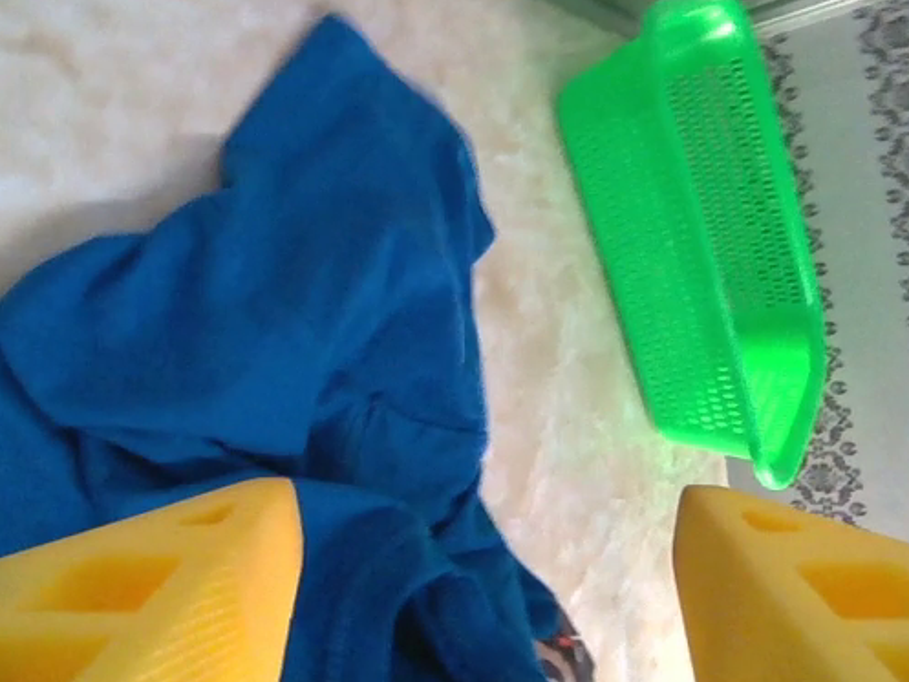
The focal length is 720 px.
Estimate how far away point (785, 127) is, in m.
0.730
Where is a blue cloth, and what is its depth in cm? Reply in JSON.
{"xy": [284, 331], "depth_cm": 28.2}
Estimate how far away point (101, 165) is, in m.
0.267
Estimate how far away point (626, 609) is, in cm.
51.7
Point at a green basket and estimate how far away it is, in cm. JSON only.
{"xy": [670, 130], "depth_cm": 45.5}
